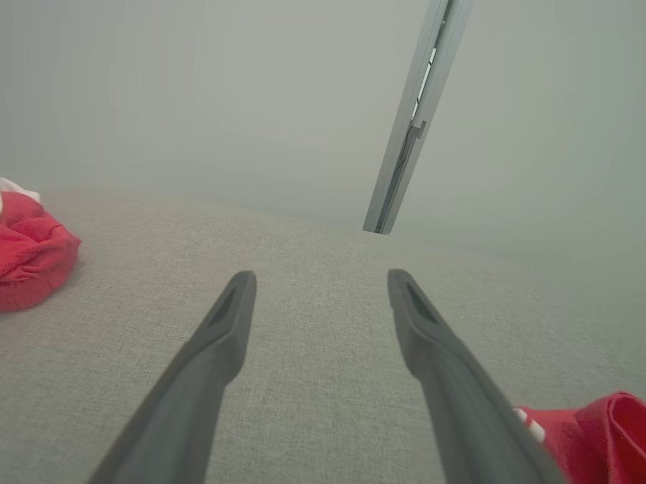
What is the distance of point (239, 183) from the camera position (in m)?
0.75

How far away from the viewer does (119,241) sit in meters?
0.33

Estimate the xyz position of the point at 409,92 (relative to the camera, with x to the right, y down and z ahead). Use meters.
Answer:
(0.172, -0.298, 0.655)

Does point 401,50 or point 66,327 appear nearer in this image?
point 66,327

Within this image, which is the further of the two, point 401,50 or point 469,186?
point 469,186

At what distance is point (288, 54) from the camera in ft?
2.05

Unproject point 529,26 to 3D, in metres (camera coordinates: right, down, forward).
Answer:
(0.385, -0.403, 0.593)

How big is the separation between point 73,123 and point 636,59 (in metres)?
1.16

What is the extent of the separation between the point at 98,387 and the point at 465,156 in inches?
28.91

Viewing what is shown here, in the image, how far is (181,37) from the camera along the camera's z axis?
61.4cm

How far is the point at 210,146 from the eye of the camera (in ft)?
2.35

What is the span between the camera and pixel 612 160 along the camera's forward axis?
0.69m

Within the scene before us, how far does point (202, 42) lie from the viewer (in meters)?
0.62

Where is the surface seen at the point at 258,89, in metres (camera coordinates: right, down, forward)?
(-0.129, -0.303, 0.656)

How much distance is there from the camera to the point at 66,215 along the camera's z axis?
36.3 centimetres

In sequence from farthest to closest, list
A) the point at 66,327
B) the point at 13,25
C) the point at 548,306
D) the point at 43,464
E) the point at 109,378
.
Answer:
the point at 13,25
the point at 548,306
the point at 66,327
the point at 109,378
the point at 43,464

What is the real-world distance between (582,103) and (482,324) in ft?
2.00

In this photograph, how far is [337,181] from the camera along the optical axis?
74.4 centimetres

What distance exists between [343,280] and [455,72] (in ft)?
1.75

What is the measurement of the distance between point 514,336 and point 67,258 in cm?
39.2

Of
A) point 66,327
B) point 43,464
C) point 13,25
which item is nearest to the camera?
point 43,464

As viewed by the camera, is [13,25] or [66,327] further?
[13,25]

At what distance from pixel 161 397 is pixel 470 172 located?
77.7 centimetres
